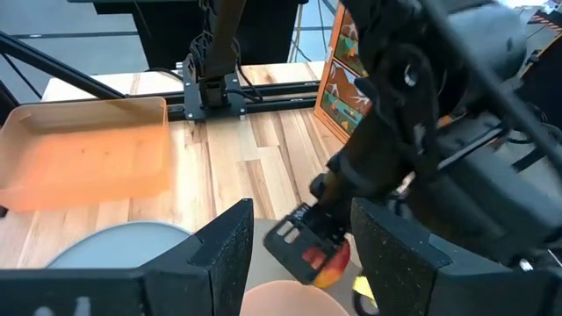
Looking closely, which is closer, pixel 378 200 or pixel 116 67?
pixel 378 200

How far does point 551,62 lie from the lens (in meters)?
1.844

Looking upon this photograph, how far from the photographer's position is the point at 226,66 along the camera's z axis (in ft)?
1.723

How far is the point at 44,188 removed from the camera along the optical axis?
41.7 cm

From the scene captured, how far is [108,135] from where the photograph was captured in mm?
549

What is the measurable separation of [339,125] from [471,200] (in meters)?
0.425

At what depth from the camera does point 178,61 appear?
3.419 ft

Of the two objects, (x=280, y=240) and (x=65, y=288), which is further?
(x=280, y=240)

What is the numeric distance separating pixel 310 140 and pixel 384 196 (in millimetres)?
374

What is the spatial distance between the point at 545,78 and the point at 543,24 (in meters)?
0.551

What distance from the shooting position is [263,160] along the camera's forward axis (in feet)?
1.815

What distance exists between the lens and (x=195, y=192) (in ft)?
1.617

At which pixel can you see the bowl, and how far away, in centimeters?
(294, 300), 34.9 centimeters

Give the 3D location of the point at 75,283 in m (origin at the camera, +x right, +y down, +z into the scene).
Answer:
(-0.025, 0.015, 0.034)

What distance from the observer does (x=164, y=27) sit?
92.0 cm

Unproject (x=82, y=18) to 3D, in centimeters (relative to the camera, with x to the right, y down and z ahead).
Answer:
(-160.1, -114.5, 230.1)

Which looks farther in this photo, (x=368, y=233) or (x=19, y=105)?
(x=19, y=105)

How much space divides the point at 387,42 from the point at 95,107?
0.538 metres
